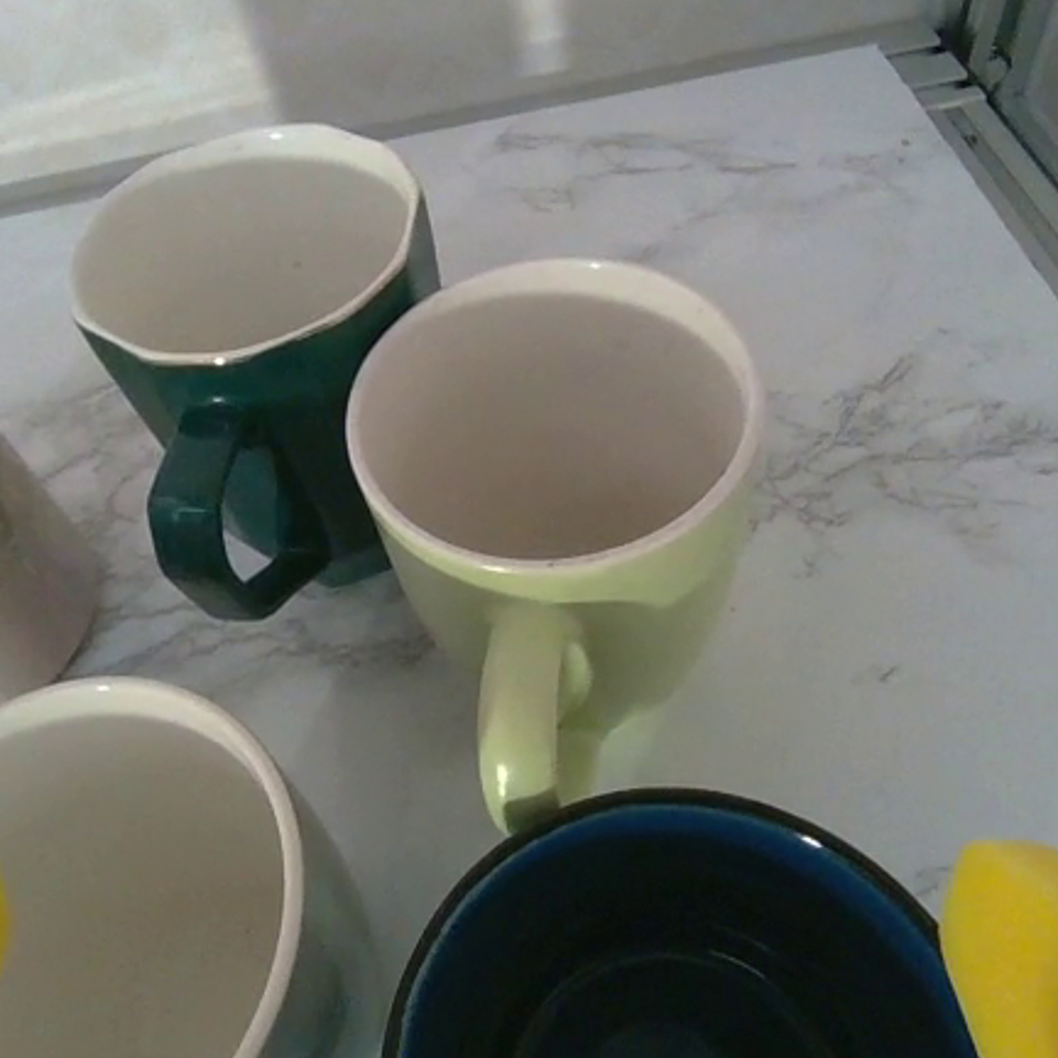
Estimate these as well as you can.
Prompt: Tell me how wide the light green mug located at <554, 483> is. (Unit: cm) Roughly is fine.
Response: About 7 centimetres

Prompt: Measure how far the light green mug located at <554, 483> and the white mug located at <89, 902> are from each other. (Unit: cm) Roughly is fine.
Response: About 14 centimetres

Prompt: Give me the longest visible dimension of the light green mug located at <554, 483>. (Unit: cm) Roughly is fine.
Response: About 10 centimetres

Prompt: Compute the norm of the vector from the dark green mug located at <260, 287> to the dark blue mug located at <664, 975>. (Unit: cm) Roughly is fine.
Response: About 19 centimetres

